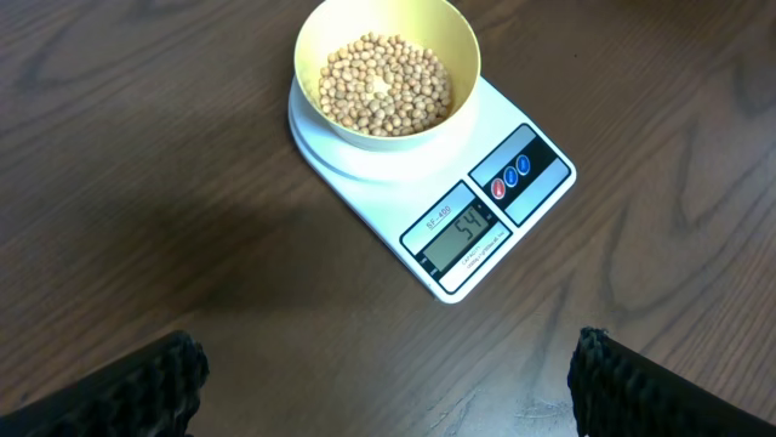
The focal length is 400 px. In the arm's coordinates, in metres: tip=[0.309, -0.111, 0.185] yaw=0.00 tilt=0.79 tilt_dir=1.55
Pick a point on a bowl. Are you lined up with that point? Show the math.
Bowl: pixel (424, 20)
Spot straight below the gripper: (380, 357)
Offset right in the picture: about 0.026 m
Offset up in the picture: about 0.228 m
Picture right, in the arm's axes = (cos(yaw), sin(yaw)) = (cos(0.00), sin(0.00)) = (1.000, 0.000)
Picture up, in the arm's axes = (-sin(yaw), cos(yaw)) = (0.000, 1.000)
Move = offset right * picture right + offset up * picture up = 0.026 * (1.000, 0.000) + 0.228 * (0.000, 1.000) = (0.026, 0.228) m
New position = tip + move = (0.309, -0.111) + (0.026, 0.228) = (0.335, 0.117) m
Length of the move = sqrt(0.026^2 + 0.228^2) = 0.229 m
Lined up (within 0.02 m)? 0.229 >= 0.02, so no
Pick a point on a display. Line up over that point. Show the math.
Display: pixel (462, 232)
Spot straight below the gripper: (380, 357)
Offset right in the picture: about 0.057 m
Offset up in the picture: about 0.086 m
Picture right, in the arm's axes = (cos(yaw), sin(yaw)) = (cos(0.00), sin(0.00)) = (1.000, 0.000)
Picture up, in the arm's axes = (-sin(yaw), cos(yaw)) = (0.000, 1.000)
Move = offset right * picture right + offset up * picture up = 0.057 * (1.000, 0.000) + 0.086 * (0.000, 1.000) = (0.057, 0.086) m
New position = tip + move = (0.309, -0.111) + (0.057, 0.086) = (0.366, -0.025) m
Length of the move = sqrt(0.057^2 + 0.086^2) = 0.103 m
Lined up before moving (within 0.02 m)? 0.103 >= 0.02, so no
